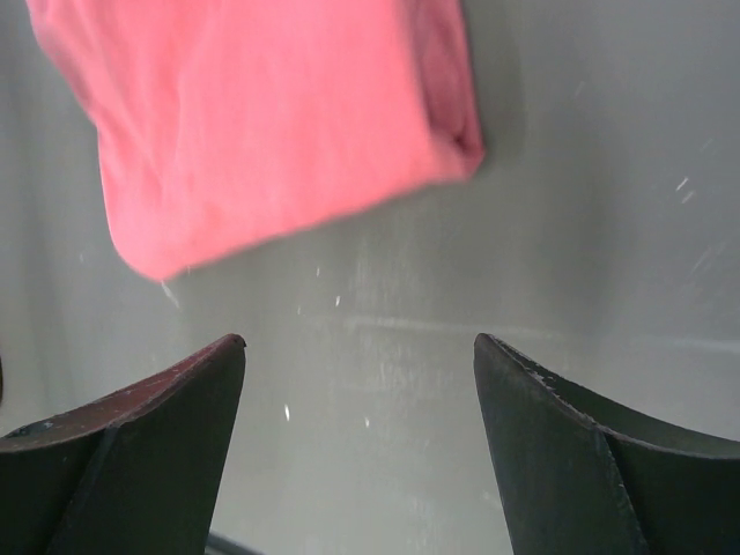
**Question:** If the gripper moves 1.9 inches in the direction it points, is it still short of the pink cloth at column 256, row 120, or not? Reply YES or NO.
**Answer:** YES

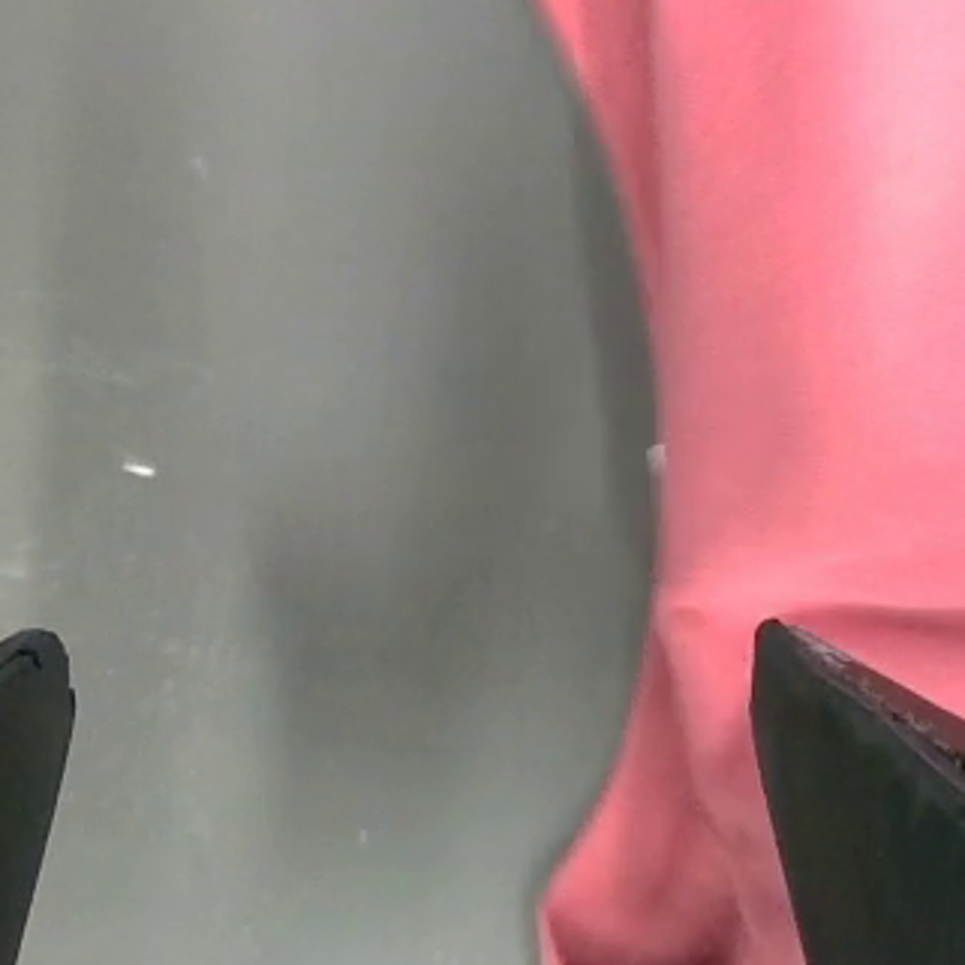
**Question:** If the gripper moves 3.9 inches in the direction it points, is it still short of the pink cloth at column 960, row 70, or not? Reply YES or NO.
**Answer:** NO

